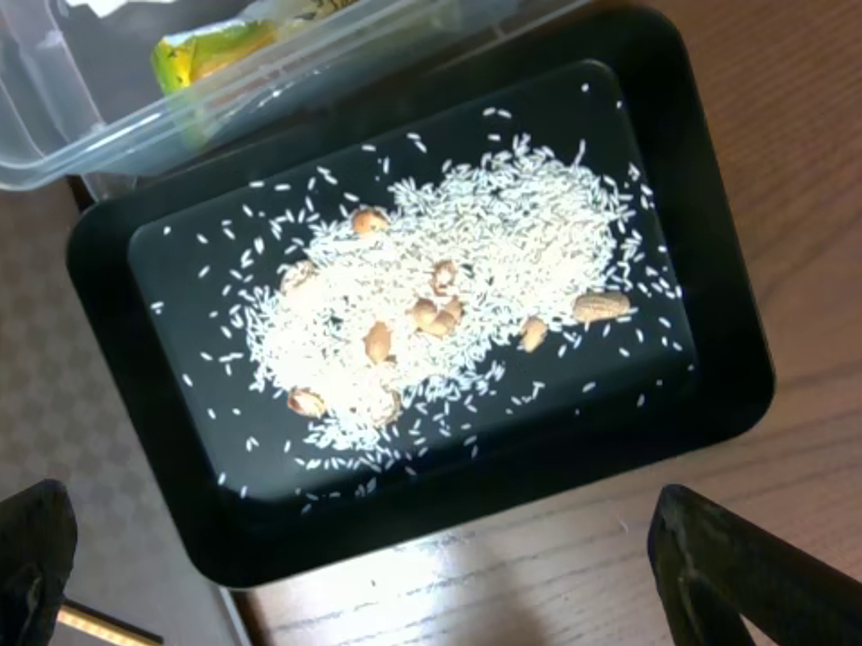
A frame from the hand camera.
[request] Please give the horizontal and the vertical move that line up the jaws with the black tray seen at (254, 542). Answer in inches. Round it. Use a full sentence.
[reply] Lining the jaws up with the black tray seen at (254, 542) requires a translation of 2 in to the left and 6 in down.
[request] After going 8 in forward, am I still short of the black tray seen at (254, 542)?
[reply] no
